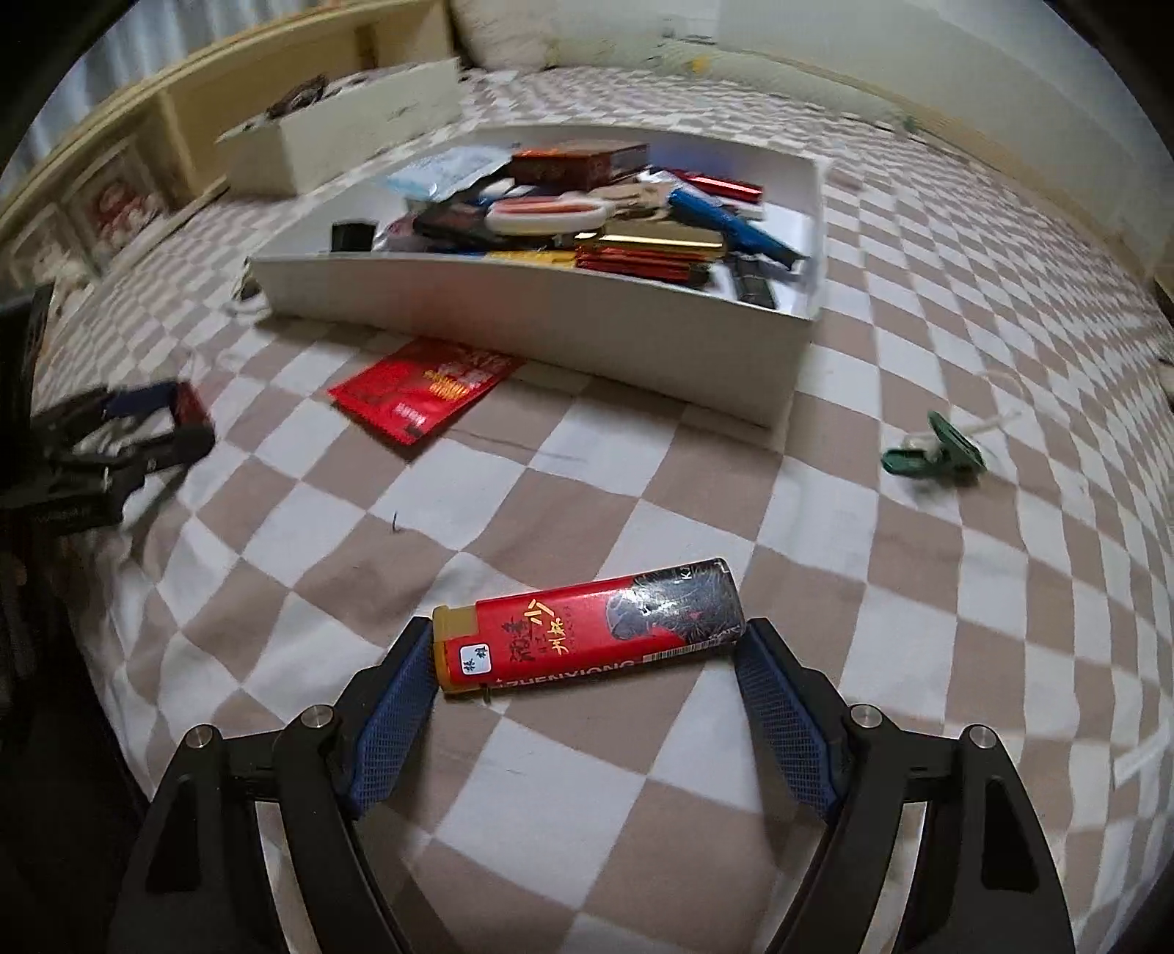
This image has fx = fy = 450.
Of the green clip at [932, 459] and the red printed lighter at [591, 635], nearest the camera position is the red printed lighter.
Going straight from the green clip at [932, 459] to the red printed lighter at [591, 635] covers 14.4 cm.
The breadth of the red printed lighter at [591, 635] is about 2.2 cm.
